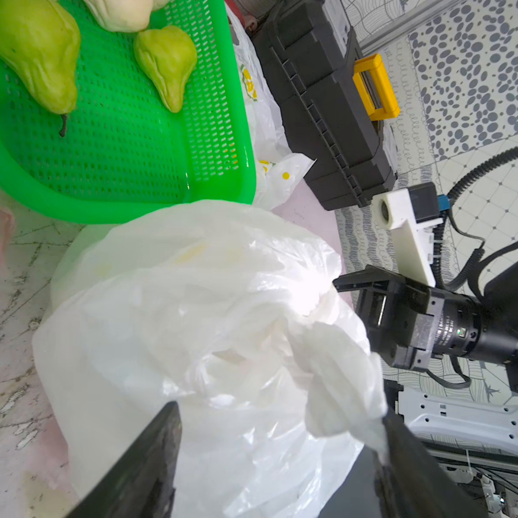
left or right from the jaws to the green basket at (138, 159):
Left.
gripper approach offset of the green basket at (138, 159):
298mm.
